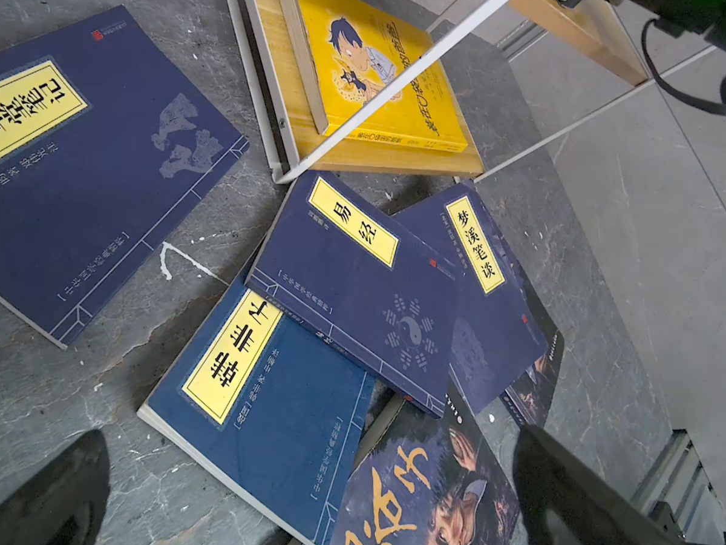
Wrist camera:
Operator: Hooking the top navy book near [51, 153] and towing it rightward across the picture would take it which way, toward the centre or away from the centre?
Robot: toward the centre
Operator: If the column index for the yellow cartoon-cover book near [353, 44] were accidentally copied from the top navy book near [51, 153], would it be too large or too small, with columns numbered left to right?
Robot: too small
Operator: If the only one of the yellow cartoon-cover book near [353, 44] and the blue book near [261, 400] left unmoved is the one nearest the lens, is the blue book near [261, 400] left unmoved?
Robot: yes
